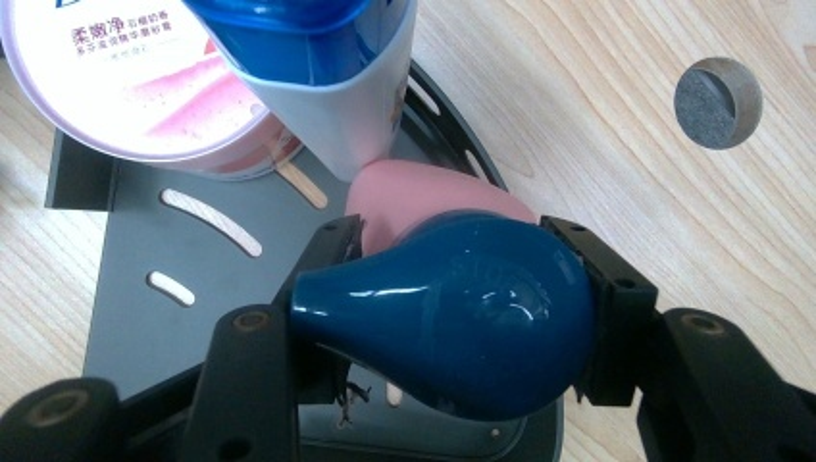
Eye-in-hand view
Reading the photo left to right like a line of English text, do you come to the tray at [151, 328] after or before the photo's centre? before
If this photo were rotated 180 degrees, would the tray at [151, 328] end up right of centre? yes
